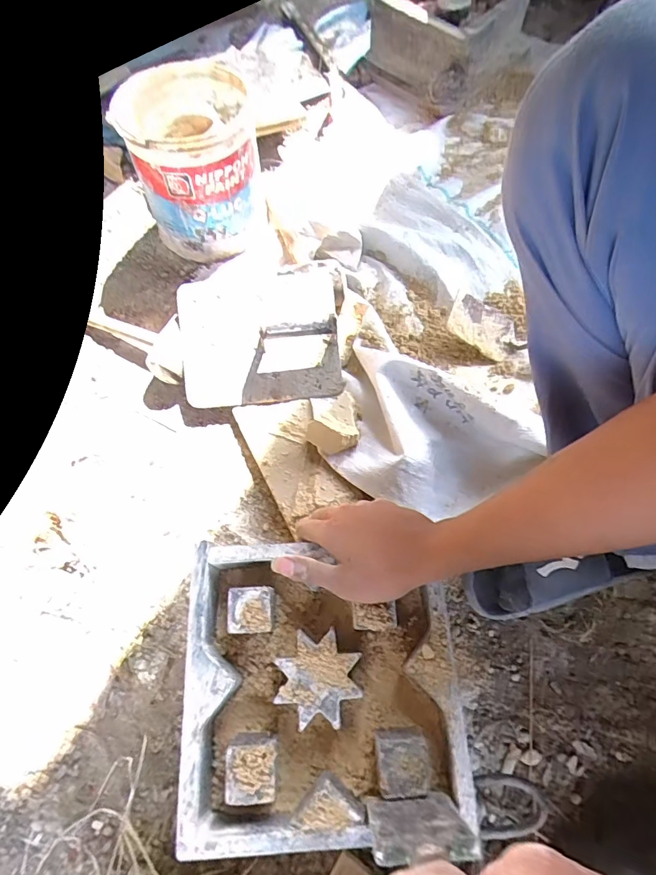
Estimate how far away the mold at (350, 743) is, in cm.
40.1
